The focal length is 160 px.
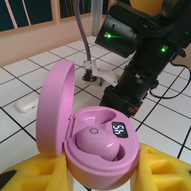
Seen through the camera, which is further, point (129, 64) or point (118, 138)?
point (129, 64)

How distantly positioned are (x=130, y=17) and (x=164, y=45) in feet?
0.21

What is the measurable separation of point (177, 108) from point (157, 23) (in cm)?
29.5

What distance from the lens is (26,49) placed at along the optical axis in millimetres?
618

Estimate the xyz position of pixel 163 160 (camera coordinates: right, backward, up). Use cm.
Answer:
(3.1, -7.0, -2.9)

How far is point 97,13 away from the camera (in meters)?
0.82

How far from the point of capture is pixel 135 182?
2.71 inches

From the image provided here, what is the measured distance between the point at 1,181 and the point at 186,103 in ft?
1.65

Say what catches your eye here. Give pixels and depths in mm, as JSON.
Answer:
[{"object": "pink charging case", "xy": [90, 169], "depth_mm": 66}]

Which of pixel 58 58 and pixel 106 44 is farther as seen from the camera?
pixel 58 58

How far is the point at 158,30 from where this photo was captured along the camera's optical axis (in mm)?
214

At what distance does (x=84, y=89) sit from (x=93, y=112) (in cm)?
37.8

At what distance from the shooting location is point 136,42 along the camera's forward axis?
0.758 ft

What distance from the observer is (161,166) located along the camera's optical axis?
7.0cm

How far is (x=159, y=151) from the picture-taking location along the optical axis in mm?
78

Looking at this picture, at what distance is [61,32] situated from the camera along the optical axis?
715 mm

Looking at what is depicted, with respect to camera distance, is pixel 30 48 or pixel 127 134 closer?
pixel 127 134

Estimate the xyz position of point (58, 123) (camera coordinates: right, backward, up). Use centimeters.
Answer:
(-1.5, -6.5, -1.1)
